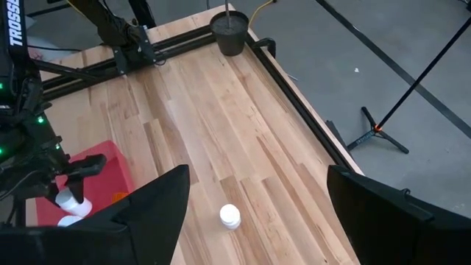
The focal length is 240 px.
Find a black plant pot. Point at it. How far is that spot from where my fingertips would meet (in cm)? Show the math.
Where the fingertips would meet: at (263, 173), depth ≈ 10.9 cm
Black plant pot: at (231, 36), depth ≈ 70.9 cm
Ahead = object depth - fingertip depth = 70.9 - 10.9 = 60.0 cm
Right of the fingertips ≈ -3.6 cm
Down from the fingertips ≈ -30.4 cm
Distance = √(ahead² + right² + down²) = √(60.0² + (-3.6)² + (-30.4)²) = 67.4 cm
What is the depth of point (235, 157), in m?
0.610
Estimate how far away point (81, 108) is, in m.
0.717
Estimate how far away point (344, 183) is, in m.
0.092
